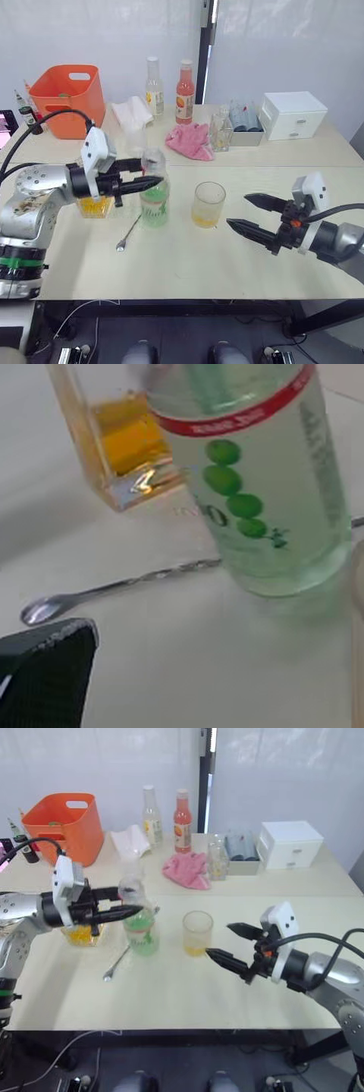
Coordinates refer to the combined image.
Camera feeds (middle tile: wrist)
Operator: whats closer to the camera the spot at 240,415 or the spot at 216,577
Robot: spot at 240,415
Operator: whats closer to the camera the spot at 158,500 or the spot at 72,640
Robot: spot at 72,640
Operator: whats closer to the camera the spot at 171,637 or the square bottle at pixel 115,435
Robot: spot at 171,637
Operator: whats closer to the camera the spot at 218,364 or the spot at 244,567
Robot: spot at 218,364
